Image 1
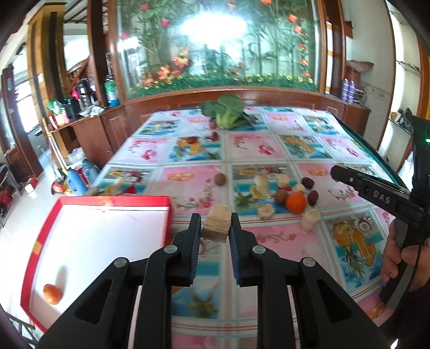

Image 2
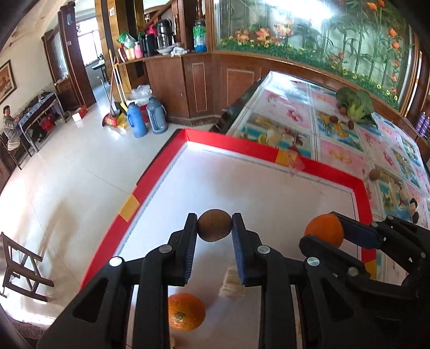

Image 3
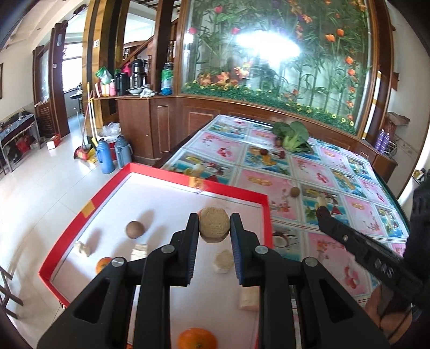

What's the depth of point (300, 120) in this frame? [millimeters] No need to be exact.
1161
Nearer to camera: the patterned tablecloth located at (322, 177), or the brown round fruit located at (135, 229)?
brown round fruit
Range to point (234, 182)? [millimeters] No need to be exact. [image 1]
295
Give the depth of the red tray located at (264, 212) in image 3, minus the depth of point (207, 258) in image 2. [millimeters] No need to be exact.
116
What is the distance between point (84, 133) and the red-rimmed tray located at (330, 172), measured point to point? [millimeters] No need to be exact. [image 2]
2470
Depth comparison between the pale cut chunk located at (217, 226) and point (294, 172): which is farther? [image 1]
point (294, 172)
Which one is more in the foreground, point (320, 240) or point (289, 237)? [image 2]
point (320, 240)
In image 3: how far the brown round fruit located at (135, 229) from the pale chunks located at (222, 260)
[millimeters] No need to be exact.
112
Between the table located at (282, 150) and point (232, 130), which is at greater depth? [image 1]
point (232, 130)
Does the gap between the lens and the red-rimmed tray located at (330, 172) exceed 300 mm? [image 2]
no
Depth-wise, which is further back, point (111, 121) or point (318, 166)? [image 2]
point (111, 121)
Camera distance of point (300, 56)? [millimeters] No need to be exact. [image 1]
991
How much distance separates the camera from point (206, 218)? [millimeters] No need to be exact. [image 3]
114
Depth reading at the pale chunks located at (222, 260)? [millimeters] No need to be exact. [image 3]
166
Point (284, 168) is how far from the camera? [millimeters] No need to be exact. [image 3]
406
